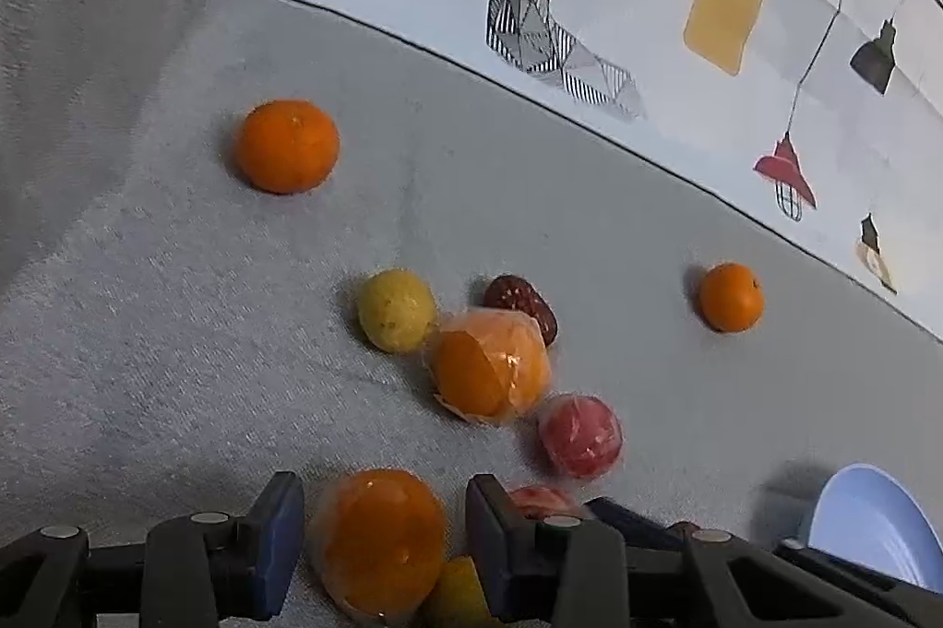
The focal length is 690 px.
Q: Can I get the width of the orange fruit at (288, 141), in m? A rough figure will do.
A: 0.04 m or so.
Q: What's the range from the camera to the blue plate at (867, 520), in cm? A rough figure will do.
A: I'd estimate 31 cm.
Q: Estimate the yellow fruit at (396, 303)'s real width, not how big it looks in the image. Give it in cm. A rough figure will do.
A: About 3 cm.
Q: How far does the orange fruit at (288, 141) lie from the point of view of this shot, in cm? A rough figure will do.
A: 24 cm or so.
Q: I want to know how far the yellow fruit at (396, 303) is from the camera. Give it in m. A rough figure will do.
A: About 0.22 m from the camera.
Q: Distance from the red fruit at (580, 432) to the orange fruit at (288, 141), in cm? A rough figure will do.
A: I get 15 cm.
